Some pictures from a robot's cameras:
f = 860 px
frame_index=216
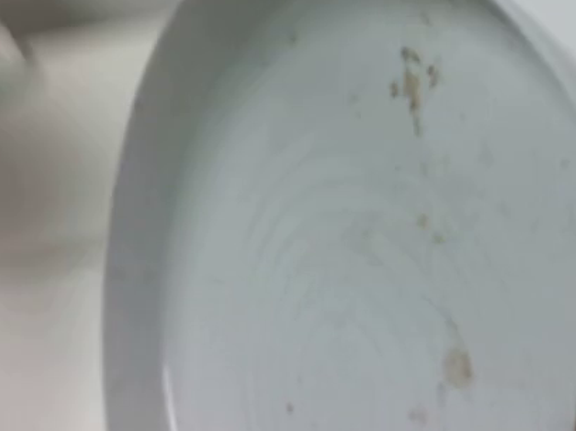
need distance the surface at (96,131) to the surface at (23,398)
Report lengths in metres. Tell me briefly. Close to 0.350 metres.
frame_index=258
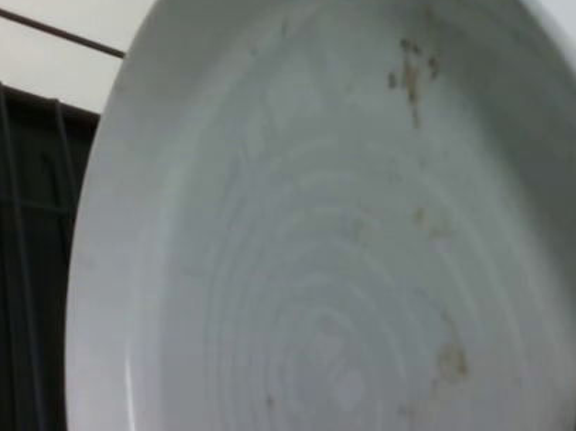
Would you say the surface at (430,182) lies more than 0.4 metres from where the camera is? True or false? False.
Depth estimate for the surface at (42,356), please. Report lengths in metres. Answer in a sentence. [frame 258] It's roughly 0.359 metres from the lens.
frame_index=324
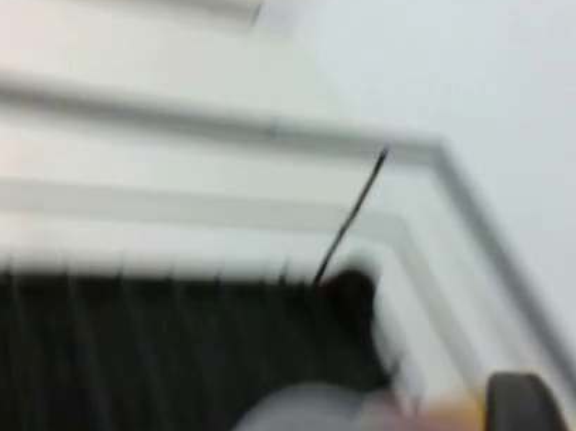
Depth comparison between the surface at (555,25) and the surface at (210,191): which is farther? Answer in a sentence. The surface at (210,191) is the more distant one.
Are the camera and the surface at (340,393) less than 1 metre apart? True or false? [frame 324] True.
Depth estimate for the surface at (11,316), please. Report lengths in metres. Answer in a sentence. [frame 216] That's 0.653 metres.
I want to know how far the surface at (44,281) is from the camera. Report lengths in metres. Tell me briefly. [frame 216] Depth: 0.684 metres.
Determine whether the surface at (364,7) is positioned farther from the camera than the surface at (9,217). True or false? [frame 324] True.
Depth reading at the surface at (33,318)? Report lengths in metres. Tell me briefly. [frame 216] 0.648 metres or so.
